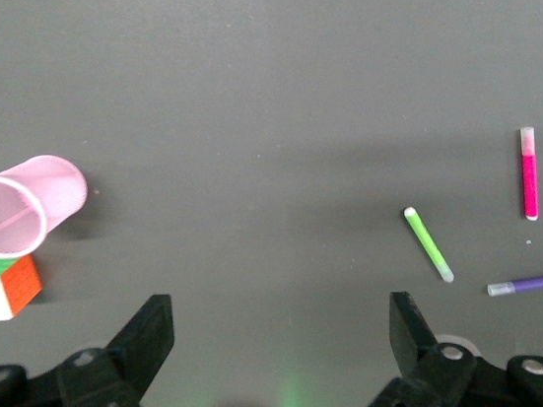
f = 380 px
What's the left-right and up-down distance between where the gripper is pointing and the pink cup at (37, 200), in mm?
The offset is 263 mm to the left and 16 mm up.
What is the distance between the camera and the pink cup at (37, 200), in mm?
Around 385 mm.
